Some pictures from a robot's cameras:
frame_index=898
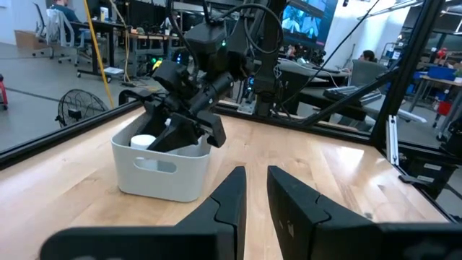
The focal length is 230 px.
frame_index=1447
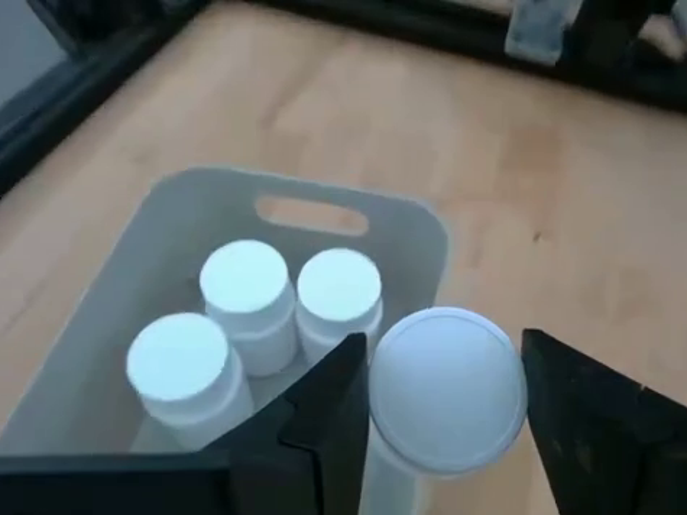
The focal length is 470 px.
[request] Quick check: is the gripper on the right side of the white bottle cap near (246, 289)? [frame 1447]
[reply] yes
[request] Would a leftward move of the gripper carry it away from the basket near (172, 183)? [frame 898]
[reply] no
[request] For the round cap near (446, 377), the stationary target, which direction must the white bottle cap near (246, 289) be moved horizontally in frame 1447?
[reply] right
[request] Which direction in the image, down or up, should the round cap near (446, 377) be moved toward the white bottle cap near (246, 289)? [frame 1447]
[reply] up
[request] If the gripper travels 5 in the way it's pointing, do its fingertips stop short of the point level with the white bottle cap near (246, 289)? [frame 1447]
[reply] no
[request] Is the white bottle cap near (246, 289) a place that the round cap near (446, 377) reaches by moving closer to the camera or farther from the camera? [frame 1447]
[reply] farther
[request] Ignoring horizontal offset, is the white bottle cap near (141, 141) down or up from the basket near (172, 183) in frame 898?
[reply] up
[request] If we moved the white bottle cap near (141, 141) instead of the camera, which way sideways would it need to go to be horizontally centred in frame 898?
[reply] right
